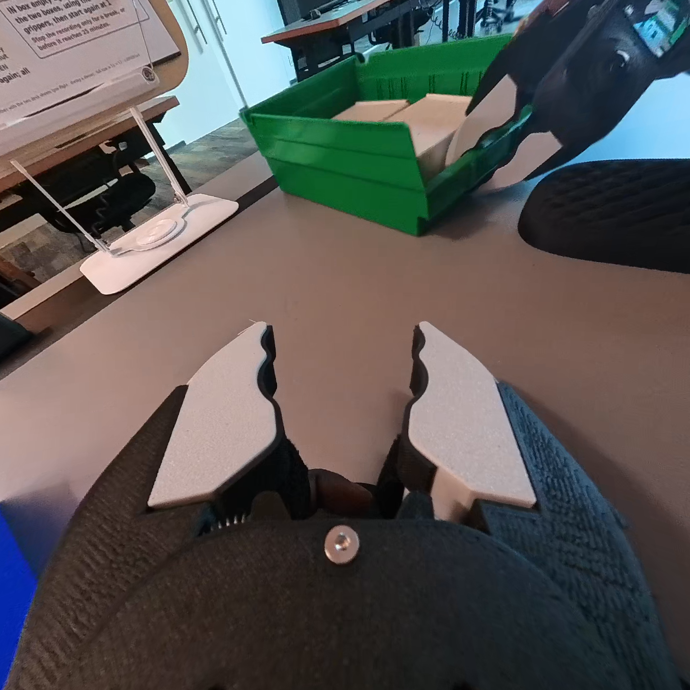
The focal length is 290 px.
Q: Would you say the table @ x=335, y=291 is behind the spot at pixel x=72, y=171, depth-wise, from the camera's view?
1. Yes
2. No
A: 2
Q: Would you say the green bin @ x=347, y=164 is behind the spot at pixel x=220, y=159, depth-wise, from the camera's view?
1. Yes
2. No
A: 2
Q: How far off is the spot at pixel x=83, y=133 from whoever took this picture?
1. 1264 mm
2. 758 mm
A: 1
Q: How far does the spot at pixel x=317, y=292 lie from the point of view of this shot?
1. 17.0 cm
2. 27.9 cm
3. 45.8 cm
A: 2
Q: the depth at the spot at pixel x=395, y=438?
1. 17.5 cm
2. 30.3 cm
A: 1
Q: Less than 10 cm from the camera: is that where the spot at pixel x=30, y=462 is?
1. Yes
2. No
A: 2
